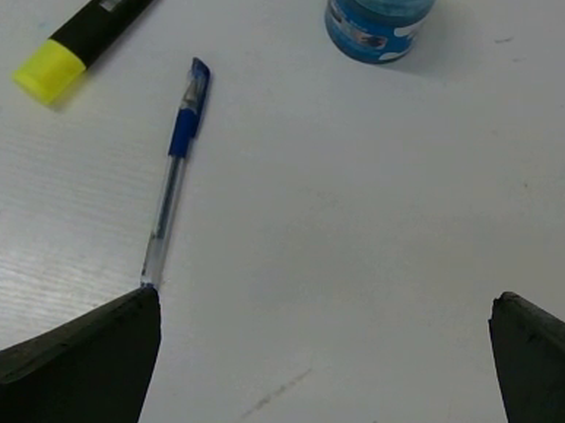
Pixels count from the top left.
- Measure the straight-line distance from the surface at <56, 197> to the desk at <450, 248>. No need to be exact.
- roughly 0.23 m
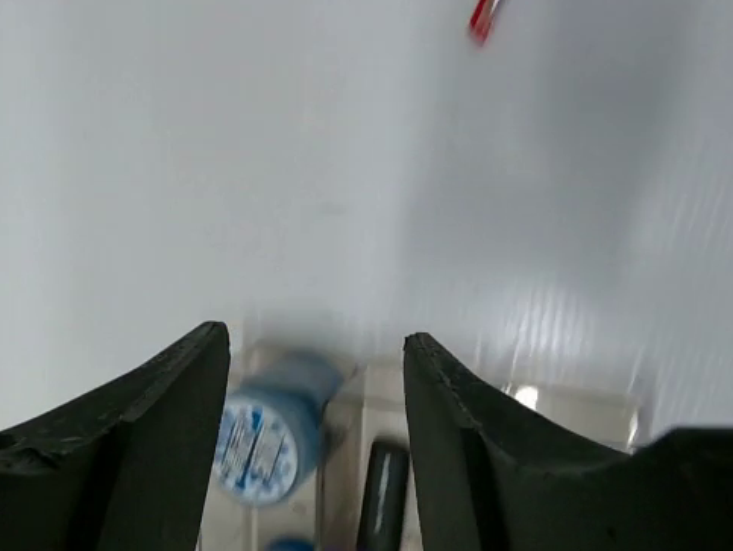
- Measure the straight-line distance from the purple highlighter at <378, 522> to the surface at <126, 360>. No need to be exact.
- roughly 0.21 m
